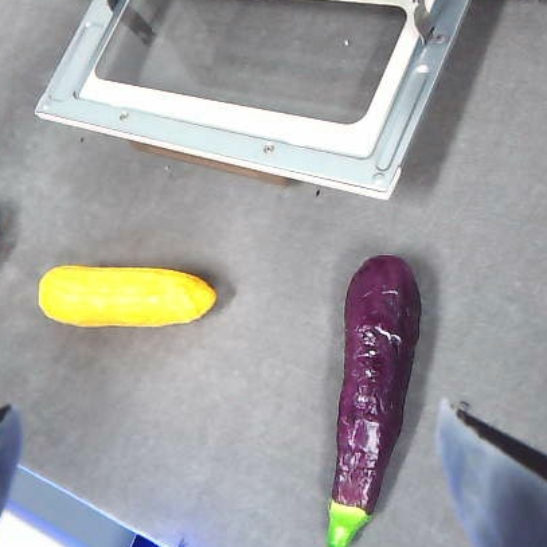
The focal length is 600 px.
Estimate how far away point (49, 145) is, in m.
0.520
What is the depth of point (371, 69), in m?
0.428
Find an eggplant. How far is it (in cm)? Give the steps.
Pixel: (375, 387)
Endpoints: (339, 401), (404, 406)
Size in pixels = sqrt((404 - 339)^2 + (406 - 401)^2) = 65 px
Real size: about 3.5 cm
Depth = focal length * real size / size in pixels = 600 * 3.5 / 65 = 32.3 cm
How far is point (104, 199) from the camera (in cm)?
48.3
